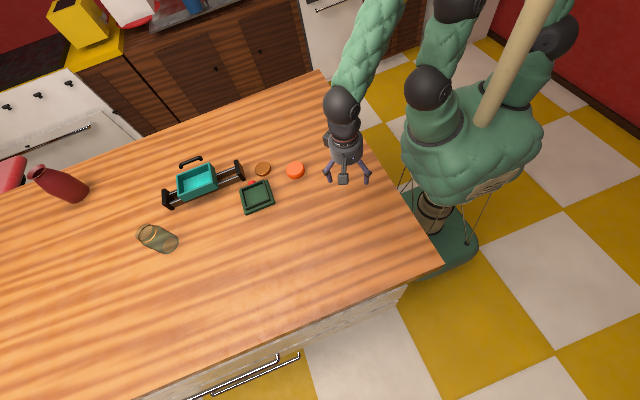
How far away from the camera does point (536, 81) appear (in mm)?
724

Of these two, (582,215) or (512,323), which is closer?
(512,323)

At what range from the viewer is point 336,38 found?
87.19 inches

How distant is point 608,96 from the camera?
184.0 centimetres

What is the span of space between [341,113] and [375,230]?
402 mm

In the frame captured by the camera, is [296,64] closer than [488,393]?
No

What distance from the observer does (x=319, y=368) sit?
1.423m

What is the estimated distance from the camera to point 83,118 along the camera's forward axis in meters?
1.972

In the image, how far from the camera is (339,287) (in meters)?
0.720

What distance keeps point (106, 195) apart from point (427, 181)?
1.246 m

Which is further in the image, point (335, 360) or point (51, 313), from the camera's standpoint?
point (335, 360)

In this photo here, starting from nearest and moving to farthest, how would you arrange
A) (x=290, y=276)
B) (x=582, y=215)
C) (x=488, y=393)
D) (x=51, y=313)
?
(x=290, y=276), (x=51, y=313), (x=488, y=393), (x=582, y=215)

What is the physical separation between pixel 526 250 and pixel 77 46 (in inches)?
124.50

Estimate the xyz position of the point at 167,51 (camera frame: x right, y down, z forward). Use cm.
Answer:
(-108.7, -105.8, 185.1)

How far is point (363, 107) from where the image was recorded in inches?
91.94

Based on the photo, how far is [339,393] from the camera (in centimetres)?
135.5

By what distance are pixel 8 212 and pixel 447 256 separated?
2044mm

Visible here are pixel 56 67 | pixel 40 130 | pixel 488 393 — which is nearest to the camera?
pixel 488 393

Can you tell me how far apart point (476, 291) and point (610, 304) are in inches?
24.70

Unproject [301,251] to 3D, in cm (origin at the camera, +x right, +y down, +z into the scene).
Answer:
(-5.6, 15.7, 79.0)

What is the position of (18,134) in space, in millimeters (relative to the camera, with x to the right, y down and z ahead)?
(-2233, -485, 1924)

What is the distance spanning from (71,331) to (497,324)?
1.828m

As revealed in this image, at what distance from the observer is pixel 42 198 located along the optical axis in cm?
109.9
